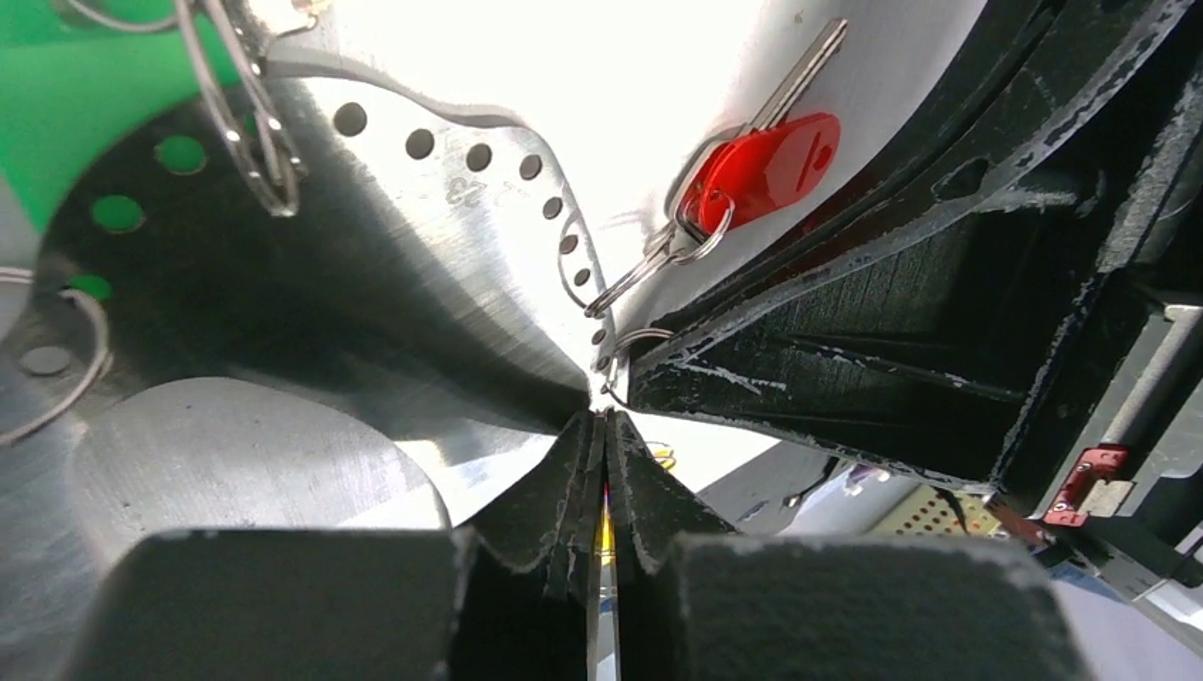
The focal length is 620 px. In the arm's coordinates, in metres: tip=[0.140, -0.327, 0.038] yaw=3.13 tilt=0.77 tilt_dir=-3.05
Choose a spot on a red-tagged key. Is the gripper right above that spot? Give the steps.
Red-tagged key: pixel (766, 166)
Spot straight below the gripper: (580, 403)
Gap right in the picture ~ 0.053 m
Gap up in the picture ~ 0.048 m
Picture right, in the arm's axes = (cos(yaw), sin(yaw)) = (cos(3.13), sin(3.13)) = (-1.000, 0.012)
Picture up, in the arm's axes = (-sin(yaw), cos(yaw)) = (-0.012, -1.000)
Move = gap right * picture right + gap up * picture up = 0.053 * (-1.000, 0.012) + 0.048 * (-0.012, -1.000) = (-0.054, -0.047) m
Goal = tip + move = (0.140, -0.327) + (-0.054, -0.047) = (0.086, -0.374) m
Distance to move = sqrt((-0.054)**2 + (-0.047)**2) = 0.072 m
Lined up (within 0.02 m)? 0.072 >= 0.02, so no
